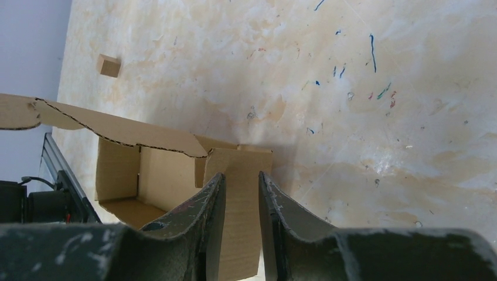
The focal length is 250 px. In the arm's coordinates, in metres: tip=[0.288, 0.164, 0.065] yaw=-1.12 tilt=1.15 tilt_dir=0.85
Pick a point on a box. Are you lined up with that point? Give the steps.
Box: at (157, 161)
Where the gripper would land if lowered straight down: (256, 176)
Error right in the image: about -0.176 m
Error up in the image: about 0.017 m
Image right, in the arm's axes = (cos(yaw), sin(yaw)) = (cos(-1.12), sin(-1.12)) = (0.436, -0.900)
Image up, in the arm's axes = (-sin(yaw), cos(yaw)) = (0.900, 0.436)
Move = error right * image right + error up * image up = -0.176 * (0.436, -0.900) + 0.017 * (0.900, 0.436) = (-0.061, 0.166) m
New position = tip + move = (0.288, 0.164) + (-0.061, 0.166) = (0.227, 0.330) m
Length of the move = sqrt((-0.061)^2 + 0.166^2) = 0.177 m
Lined up (within 0.02 m)? 0.177 >= 0.02, so no
